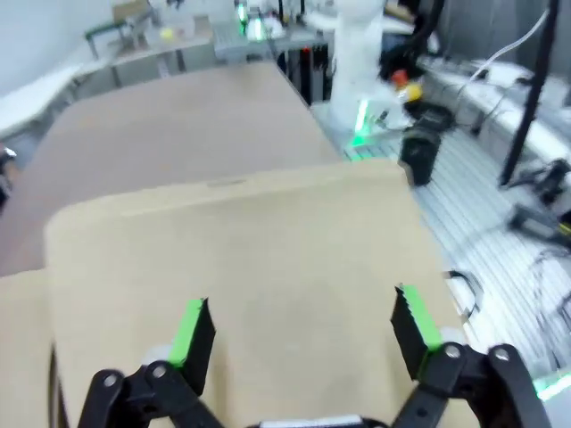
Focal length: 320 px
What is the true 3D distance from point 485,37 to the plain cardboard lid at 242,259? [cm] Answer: It comes to 321.3 centimetres.
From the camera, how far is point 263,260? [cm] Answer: Depth: 19.0 centimetres.
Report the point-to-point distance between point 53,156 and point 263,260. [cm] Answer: Close to 56.9 centimetres.
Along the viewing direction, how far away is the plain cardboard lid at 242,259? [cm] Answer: Around 19.0 centimetres.
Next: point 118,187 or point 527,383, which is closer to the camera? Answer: Point 527,383, it seems.
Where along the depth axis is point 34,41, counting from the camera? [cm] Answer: The camera is 181.7 centimetres from point 34,41.
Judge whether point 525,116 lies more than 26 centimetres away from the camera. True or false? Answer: True.
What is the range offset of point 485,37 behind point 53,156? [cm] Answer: Point 485,37 is 169.5 centimetres farther back.
